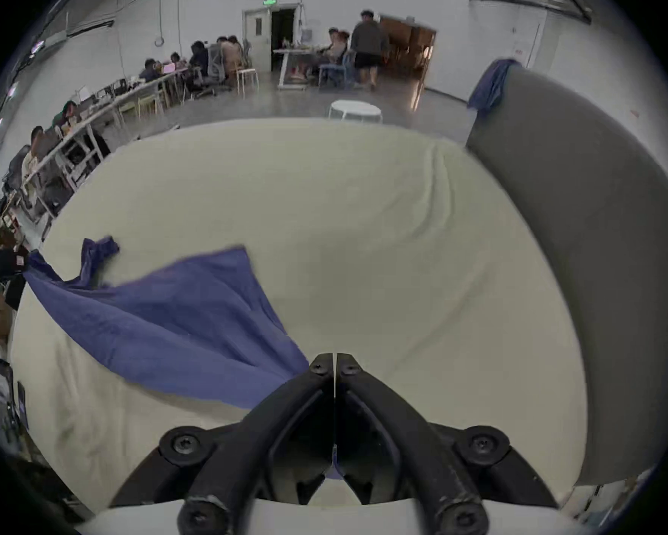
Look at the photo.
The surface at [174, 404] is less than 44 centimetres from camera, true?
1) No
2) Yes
2
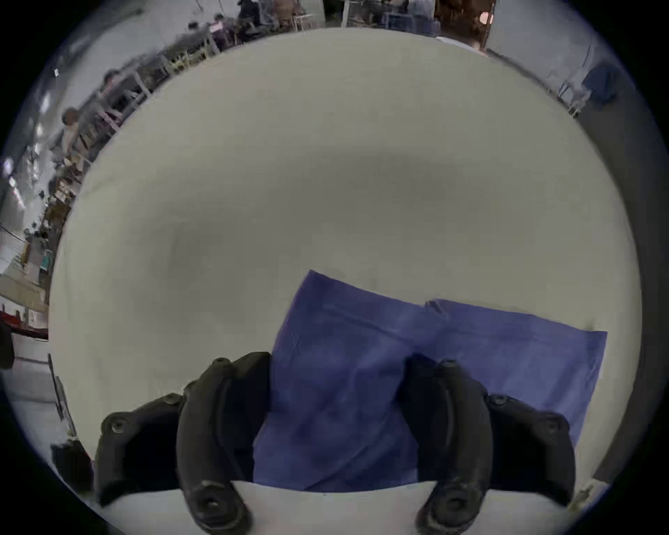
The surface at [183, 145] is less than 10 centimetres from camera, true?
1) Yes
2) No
2
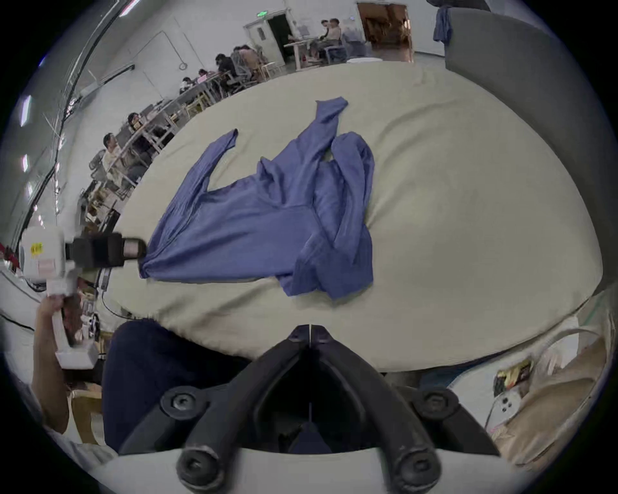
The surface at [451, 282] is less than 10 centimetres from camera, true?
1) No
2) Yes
1
